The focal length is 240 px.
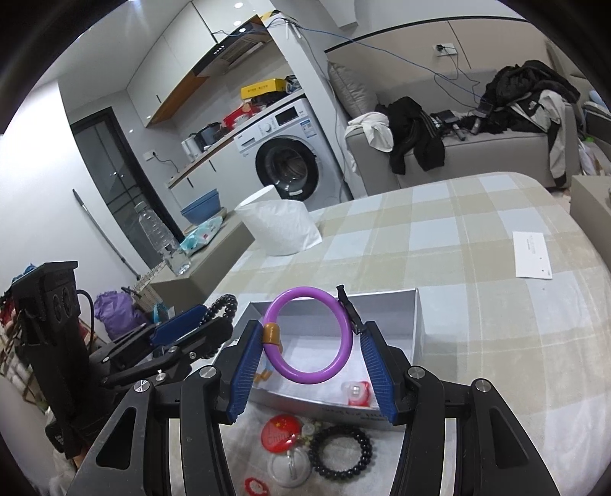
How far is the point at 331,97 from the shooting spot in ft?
3.61

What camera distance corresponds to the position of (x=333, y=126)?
1.20 meters

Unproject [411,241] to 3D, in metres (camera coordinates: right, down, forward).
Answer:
(0.141, -0.034, 0.316)

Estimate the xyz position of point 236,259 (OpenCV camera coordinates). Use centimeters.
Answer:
(-20.1, -1.5, 60.3)

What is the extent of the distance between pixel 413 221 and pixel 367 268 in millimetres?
122

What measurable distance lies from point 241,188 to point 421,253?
1.72m

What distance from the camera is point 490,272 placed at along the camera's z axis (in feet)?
0.68

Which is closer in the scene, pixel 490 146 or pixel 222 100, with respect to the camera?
pixel 490 146

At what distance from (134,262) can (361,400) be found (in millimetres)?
1601

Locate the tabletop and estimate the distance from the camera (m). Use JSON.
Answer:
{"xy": [477, 237], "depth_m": 0.255}

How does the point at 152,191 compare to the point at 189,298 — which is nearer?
the point at 189,298

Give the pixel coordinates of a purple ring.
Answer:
(307, 336)

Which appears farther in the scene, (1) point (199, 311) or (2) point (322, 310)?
(2) point (322, 310)

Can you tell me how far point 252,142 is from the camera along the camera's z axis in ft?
4.50

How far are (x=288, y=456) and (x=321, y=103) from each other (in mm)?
1459

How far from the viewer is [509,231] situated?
0.23 metres

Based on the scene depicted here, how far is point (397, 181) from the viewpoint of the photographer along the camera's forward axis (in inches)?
41.96

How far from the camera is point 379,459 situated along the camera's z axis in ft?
0.41

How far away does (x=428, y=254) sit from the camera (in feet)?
0.92
